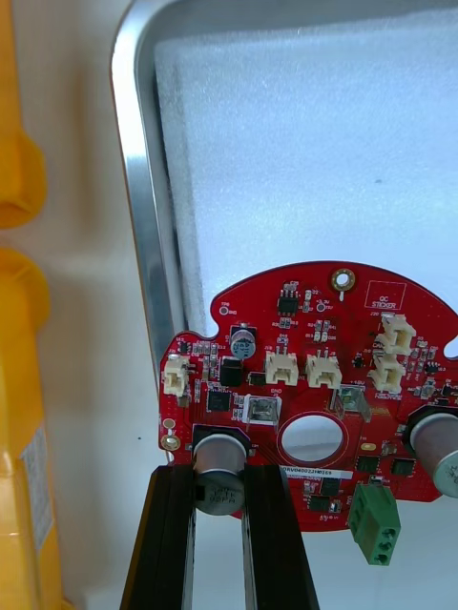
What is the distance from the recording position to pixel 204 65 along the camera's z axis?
174mm

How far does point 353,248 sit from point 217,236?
73 mm

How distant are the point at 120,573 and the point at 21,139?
0.288 metres

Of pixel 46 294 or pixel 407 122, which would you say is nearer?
pixel 407 122

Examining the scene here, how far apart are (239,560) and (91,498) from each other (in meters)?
0.116

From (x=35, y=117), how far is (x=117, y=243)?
0.238 feet

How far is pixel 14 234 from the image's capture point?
20.0 cm

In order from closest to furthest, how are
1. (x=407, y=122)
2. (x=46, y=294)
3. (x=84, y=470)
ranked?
(x=407, y=122) → (x=46, y=294) → (x=84, y=470)

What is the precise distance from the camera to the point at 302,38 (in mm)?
172

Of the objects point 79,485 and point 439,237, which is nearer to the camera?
point 439,237

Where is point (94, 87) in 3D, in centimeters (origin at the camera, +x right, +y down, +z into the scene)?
(-6.1, -10.2, 18.1)

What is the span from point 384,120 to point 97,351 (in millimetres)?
196

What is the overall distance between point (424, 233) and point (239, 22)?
0.138 m

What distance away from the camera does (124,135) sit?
6.17 inches

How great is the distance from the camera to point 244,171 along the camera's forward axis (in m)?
0.187

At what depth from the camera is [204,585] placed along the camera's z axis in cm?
27.1

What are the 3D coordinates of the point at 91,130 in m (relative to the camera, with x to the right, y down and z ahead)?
(-0.064, -0.083, 0.186)

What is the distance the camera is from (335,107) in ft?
0.594

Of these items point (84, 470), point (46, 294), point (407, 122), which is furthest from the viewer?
point (84, 470)

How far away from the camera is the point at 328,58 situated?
17.5 cm

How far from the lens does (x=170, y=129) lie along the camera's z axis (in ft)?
0.589

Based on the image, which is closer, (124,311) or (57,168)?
(57,168)

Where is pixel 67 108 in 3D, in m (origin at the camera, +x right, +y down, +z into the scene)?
(-0.075, -0.093, 0.183)
